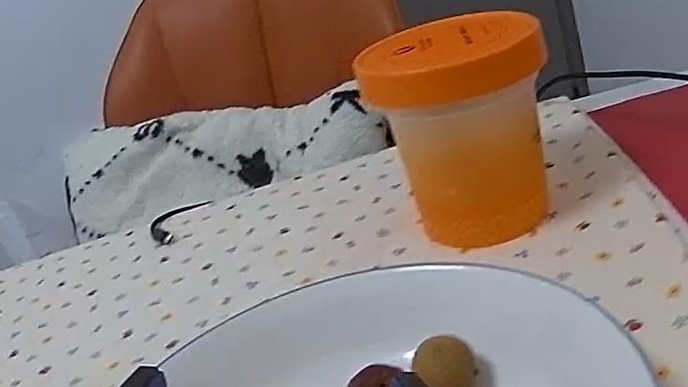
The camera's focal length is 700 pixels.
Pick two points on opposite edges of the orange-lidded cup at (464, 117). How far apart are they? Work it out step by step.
Physical size ≈ 12.7 cm
Edge pixels: (440, 19), (496, 244)
Apparent size = √((496 − 440)² + (244 − 19)²) = 232 px
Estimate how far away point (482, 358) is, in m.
0.26
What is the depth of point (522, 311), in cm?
25.5
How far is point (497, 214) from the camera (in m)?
0.36
